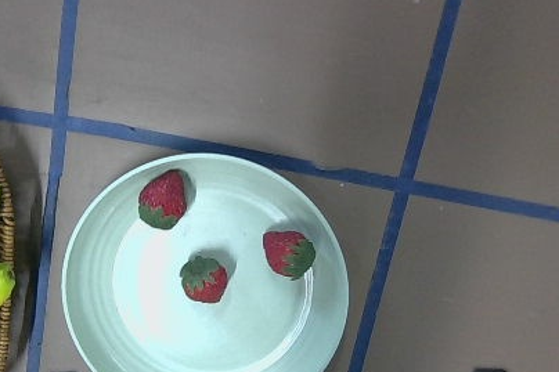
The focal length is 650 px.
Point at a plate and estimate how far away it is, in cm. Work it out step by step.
Pixel: (230, 361)
Endpoints: (62, 289), (346, 289)
Span in the image = 346 − 62 = 284 px
Physical span ≈ 19.4 cm
Depth = focal length × physical span ÷ span in the image = 650 × 19.4 ÷ 284 = 44.4 cm
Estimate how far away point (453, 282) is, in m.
0.451
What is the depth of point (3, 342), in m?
0.449
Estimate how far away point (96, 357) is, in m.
0.461
